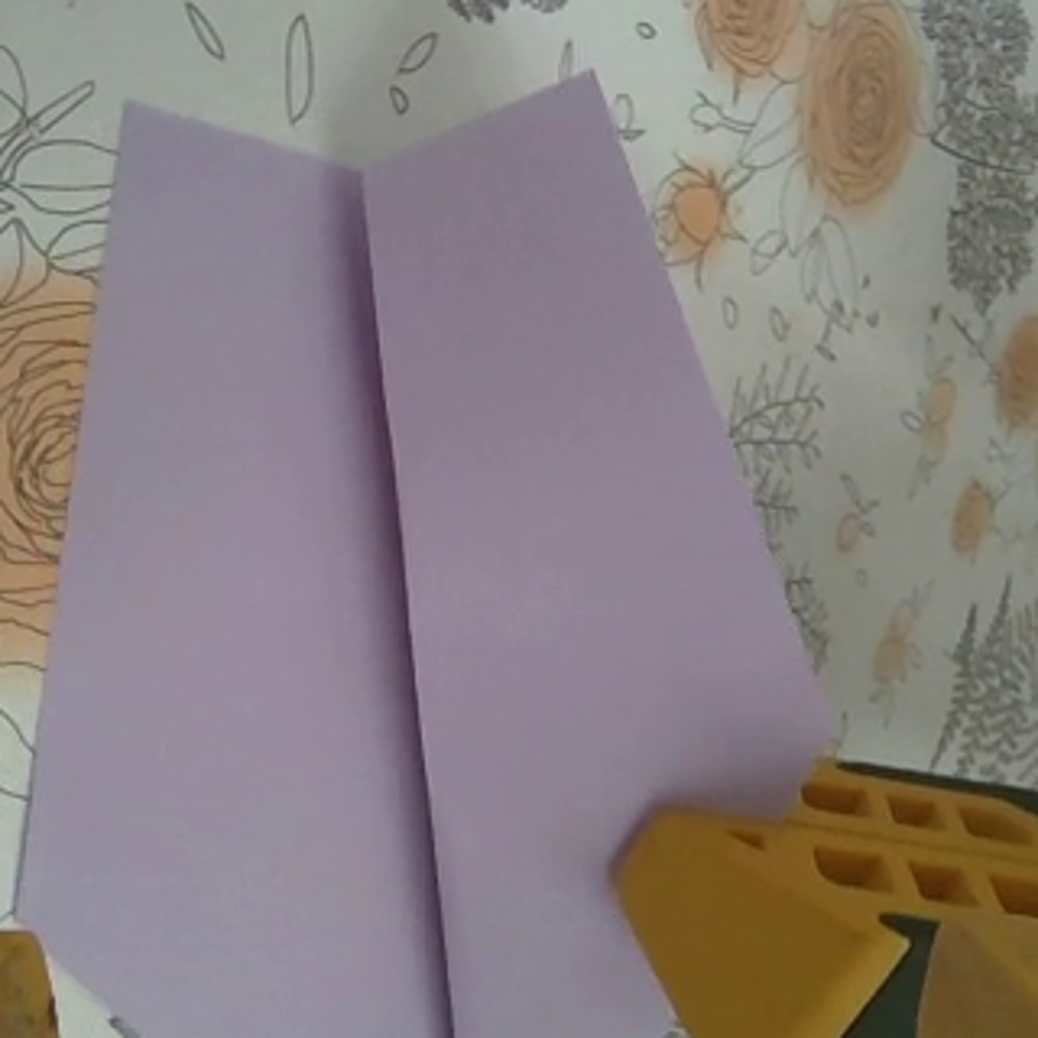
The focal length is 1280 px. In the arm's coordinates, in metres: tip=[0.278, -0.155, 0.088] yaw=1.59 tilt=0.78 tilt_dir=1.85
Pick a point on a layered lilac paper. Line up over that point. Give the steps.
Layered lilac paper: at (420, 604)
Going straight down, the gripper lands at: (15, 688)
Error right in the picture ≈ 0.056 m
Error up in the picture ≈ -0.002 m
Picture right, in the arm's axes = (cos(yaw), sin(yaw)) = (cos(1.59), sin(1.59)) = (-0.019, 1.000)
Picture up, in the arm's axes = (-sin(yaw), cos(yaw)) = (-1.000, -0.019)
Move = error right · picture right + error up · picture up = 0.056 · (-0.019, 1.000) + (-0.002) · (-1.000, -0.019) = (0.001, 0.056) m
Goal = tip + move = (0.278, -0.155) + (0.001, 0.056) = (0.279, -0.099) m
Distance to move = √(0.001² + 0.056²) = 0.056 m
Lined up before moving (within 0.02 m)? 0.056 ≥ 0.02, so no
